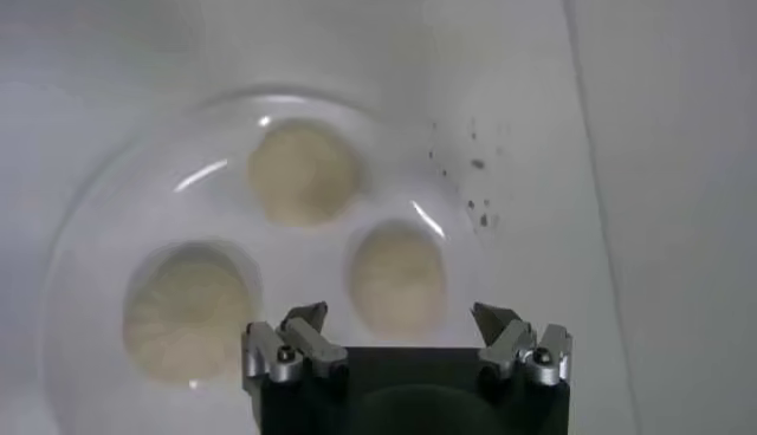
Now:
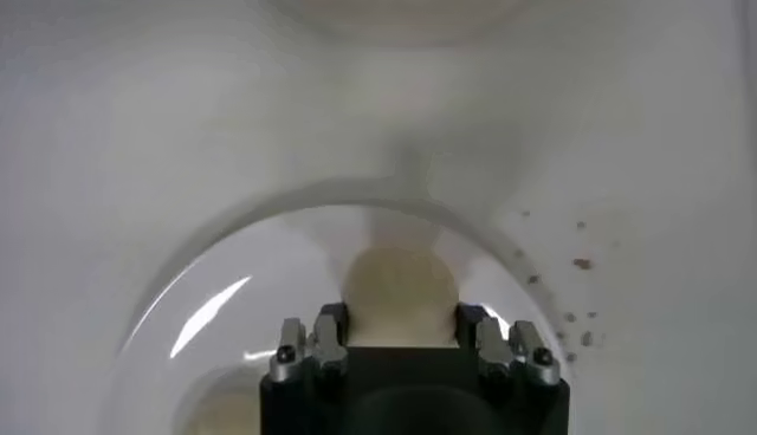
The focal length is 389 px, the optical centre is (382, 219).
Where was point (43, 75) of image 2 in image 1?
out of view
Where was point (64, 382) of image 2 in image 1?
out of view
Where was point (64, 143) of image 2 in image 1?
out of view
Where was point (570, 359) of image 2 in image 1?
[474, 240]
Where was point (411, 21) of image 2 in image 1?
out of view
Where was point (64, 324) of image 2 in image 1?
out of view
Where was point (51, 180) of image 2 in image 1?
out of view
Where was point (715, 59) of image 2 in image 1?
out of view
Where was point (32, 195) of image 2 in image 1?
out of view
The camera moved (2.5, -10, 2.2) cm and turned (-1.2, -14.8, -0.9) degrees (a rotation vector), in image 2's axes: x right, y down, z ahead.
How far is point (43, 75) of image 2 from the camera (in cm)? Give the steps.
In image 1: out of view, so can't triangulate
Estimated depth: about 30.3 cm
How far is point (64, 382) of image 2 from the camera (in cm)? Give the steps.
In image 1: out of view, so can't triangulate
Estimated depth: about 28.4 cm
